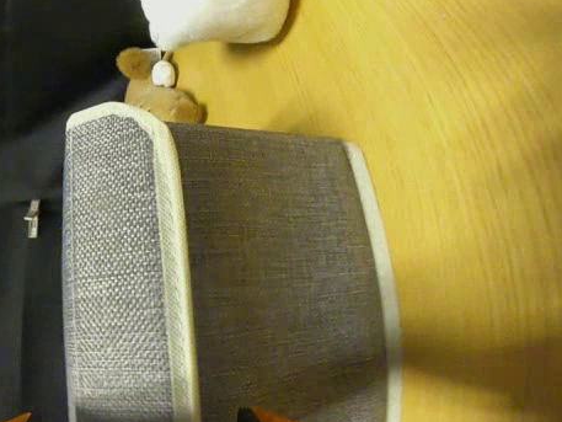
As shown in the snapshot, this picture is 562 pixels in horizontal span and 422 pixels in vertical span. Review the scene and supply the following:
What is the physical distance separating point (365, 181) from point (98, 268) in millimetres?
173

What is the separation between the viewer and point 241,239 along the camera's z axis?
18.4 cm

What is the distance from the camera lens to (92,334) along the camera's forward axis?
0.429 feet

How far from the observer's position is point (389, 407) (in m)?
0.208

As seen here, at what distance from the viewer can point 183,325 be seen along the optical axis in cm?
13.0

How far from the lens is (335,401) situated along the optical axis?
0.186m

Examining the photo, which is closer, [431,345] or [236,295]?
[236,295]

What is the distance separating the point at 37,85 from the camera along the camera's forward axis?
0.636 metres

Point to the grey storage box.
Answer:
(203, 338)

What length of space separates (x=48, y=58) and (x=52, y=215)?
536 mm

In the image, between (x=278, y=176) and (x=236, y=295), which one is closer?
(x=236, y=295)

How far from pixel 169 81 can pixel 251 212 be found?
432 millimetres

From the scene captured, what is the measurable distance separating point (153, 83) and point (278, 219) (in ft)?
1.431

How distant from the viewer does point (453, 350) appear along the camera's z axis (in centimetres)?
19.4

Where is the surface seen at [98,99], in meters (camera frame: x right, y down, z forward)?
(-0.349, -0.272, 0.732)

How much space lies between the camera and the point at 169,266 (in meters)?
0.136

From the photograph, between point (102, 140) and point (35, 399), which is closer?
point (102, 140)

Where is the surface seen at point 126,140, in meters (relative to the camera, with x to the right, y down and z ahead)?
(-0.060, -0.033, 0.150)
